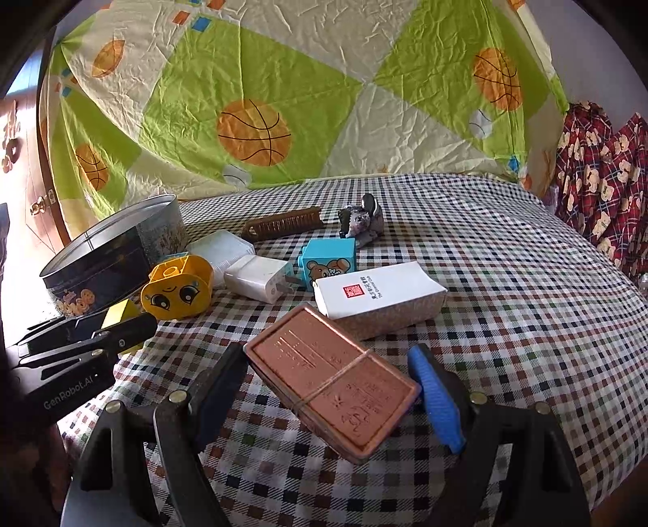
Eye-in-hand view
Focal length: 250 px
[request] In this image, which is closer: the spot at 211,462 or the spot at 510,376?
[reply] The spot at 211,462
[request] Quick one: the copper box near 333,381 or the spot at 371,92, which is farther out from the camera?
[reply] The spot at 371,92
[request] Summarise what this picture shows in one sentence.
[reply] A black gripper reaches over a checked bedspread with a copper-coloured box, a white box, a brown comb, a yellow item with a face and other small objects on it, in front of a green and white cloth printed with basketballs.
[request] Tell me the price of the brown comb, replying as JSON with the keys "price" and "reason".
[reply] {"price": null, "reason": "The photo doesn't show what the comb cost, so I can't tell."}
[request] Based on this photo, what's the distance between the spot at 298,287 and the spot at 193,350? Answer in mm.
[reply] 97 mm
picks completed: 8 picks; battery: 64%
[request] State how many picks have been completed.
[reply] 8 picks have been completed.
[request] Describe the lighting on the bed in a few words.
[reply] Fairly soft indoor light
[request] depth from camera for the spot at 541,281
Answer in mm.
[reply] 172 mm
